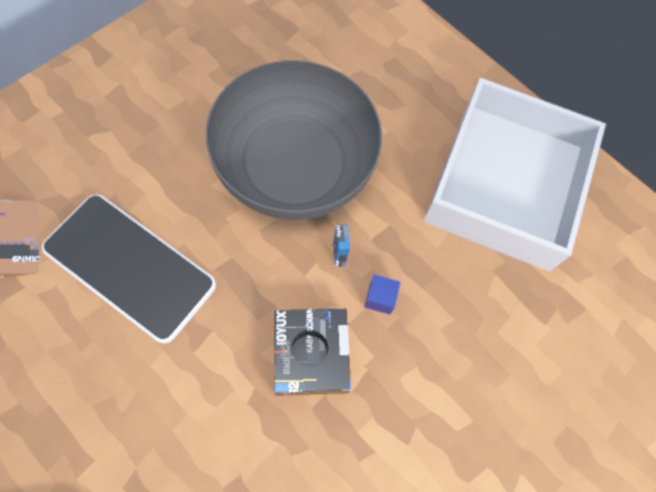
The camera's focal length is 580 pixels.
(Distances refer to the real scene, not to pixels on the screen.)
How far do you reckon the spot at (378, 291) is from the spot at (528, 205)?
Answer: 19.4 cm
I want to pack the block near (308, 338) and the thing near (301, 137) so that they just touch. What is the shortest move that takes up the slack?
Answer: 8.4 cm
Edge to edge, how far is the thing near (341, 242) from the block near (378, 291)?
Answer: 2.9 cm
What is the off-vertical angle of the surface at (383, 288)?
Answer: 90 deg
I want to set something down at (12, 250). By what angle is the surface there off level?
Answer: 21 deg
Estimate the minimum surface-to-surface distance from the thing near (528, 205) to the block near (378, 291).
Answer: 8.0 cm
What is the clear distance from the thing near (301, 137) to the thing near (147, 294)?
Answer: 7.4 cm
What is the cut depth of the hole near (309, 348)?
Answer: 2.4 cm
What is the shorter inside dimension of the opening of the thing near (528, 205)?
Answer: 12.6 cm
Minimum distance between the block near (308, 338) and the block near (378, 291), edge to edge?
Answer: 2.1 cm
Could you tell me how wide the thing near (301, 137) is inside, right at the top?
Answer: 16.5 cm
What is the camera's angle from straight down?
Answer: 22 deg
